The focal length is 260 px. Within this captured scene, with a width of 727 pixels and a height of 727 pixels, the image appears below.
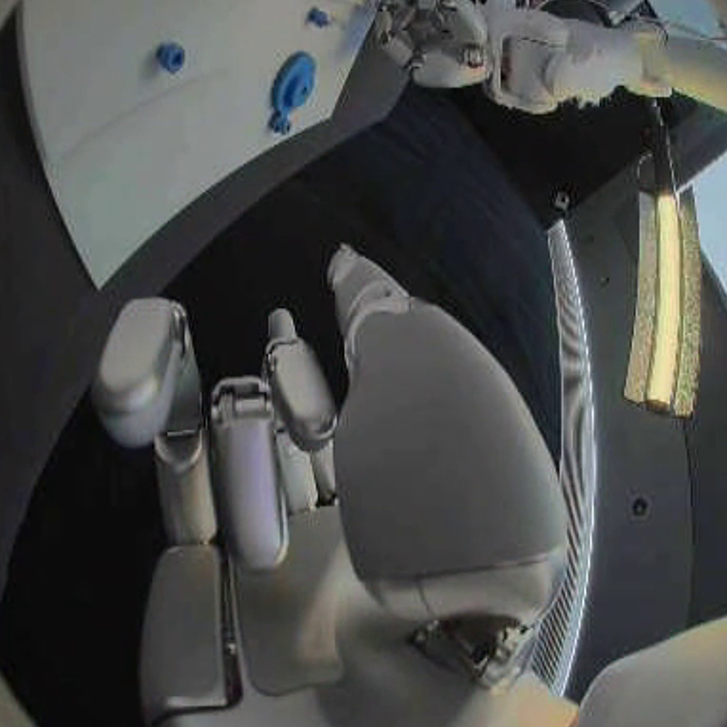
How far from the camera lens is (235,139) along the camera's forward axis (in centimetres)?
20.2

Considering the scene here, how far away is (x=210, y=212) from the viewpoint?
0.257 metres

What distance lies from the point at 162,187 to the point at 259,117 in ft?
0.401

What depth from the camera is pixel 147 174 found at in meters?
0.131

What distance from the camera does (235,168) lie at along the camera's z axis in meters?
0.233

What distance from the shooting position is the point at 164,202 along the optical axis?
0.549ft

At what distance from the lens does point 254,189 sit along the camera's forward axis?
1.045ft

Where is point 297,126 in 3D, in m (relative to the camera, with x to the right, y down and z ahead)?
(-0.092, -0.267, 0.292)

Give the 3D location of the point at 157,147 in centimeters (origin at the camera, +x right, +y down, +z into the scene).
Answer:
(-15.3, -12.7, 12.4)

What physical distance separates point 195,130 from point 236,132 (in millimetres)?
59

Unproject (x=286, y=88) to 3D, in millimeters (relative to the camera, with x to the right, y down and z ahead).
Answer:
(-79, -229, 198)

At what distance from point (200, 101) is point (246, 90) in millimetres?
53

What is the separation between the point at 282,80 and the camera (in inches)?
7.33

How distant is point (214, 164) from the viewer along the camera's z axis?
0.652 feet

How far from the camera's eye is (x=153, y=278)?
0.221m
